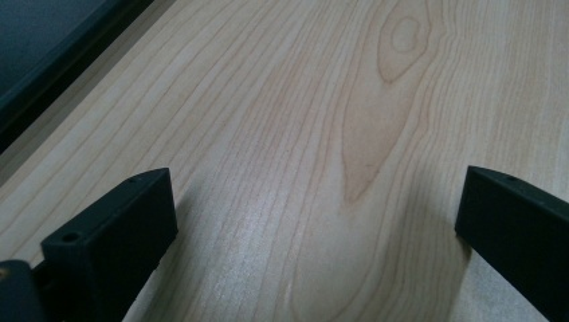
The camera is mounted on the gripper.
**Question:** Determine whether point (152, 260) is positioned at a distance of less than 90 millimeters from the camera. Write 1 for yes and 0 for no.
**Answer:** 1

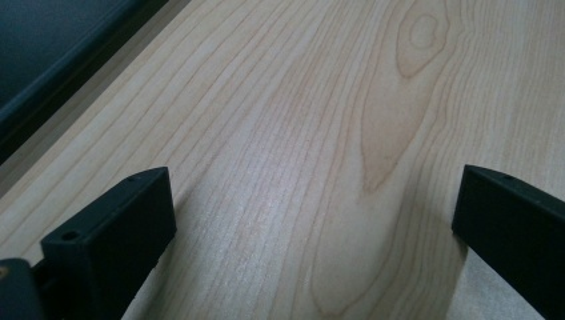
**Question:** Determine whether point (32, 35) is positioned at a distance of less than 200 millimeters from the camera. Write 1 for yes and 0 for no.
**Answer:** 1

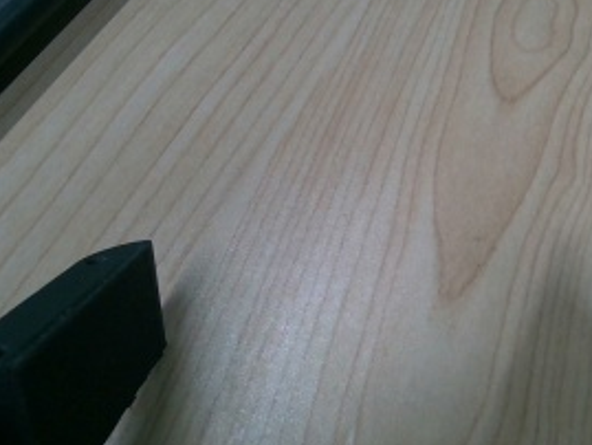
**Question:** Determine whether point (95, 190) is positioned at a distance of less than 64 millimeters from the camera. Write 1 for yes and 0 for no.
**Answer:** 0

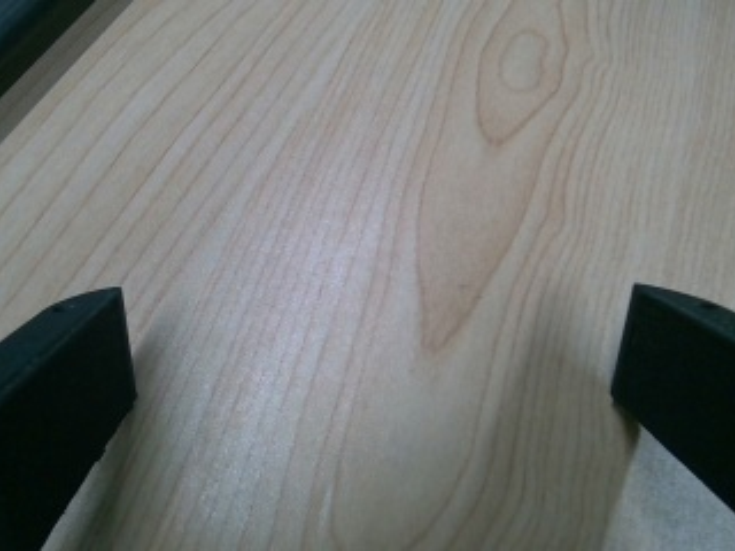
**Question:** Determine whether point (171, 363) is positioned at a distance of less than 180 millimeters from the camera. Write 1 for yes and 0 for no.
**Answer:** 1

